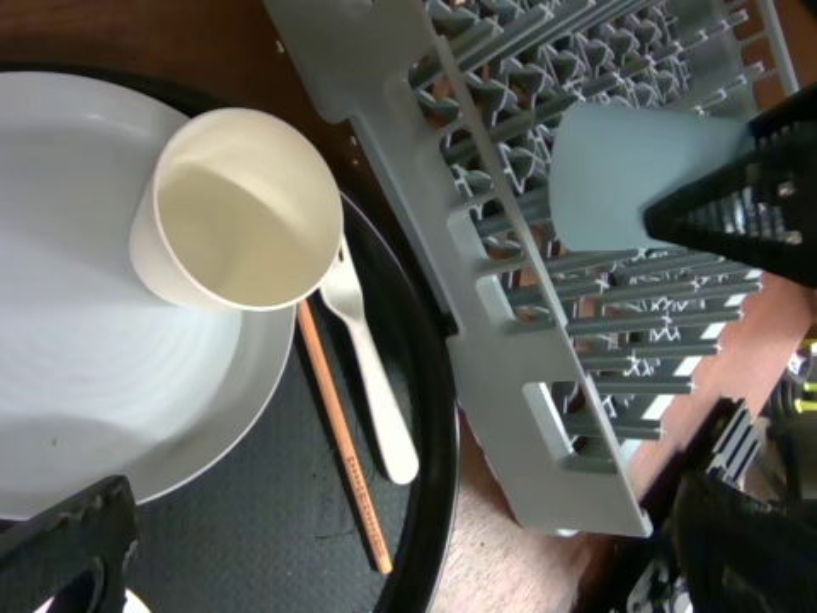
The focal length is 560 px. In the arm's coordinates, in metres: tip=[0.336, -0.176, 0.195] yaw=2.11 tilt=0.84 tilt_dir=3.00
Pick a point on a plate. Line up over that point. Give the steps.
Plate: at (51, 382)
Where the gripper would land: (158, 435)
Error right in the picture ≈ -0.045 m
Error up in the picture ≈ 0.024 m
Picture right, in the arm's axes = (cos(yaw), sin(yaw)) = (cos(2.11), sin(2.11)) = (-0.513, 0.858)
Picture up, in the arm's axes = (-sin(yaw), cos(yaw)) = (-0.858, -0.513)
Move = error right × picture right + error up × picture up = -0.045 × (-0.513, 0.858) + 0.024 × (-0.858, -0.513) = (0.002, -0.051) m
New position = tip + move = (0.336, -0.176) + (0.002, -0.051) = (0.338, -0.227) m
Distance to move = √(0.002² + (-0.051)²) = 0.051 m
Lined up to begin with (within 0.02 m)? 0.051 ≥ 0.02, so no
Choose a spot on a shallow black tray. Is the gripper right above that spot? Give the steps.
Shallow black tray: at (251, 545)
Where the gripper would land: (158, 435)
Error right in the picture ≈ 0.049 m
Error up in the picture ≈ -0.057 m
Picture right, in the arm's axes = (cos(yaw), sin(yaw)) = (cos(2.11), sin(2.11)) = (-0.513, 0.858)
Picture up, in the arm's axes = (-sin(yaw), cos(yaw)) = (-0.858, -0.513)
Move = error right × picture right + error up × picture up = 0.049 × (-0.513, 0.858) + (-0.057) × (-0.858, -0.513) = (0.024, 0.071) m
New position = tip + move = (0.336, -0.176) + (0.024, 0.071) = (0.360, -0.105) m
Distance to move = √(0.024² + 0.071²) = 0.075 m
Lined up (within 0.02 m)? 0.075 ≥ 0.02, so no
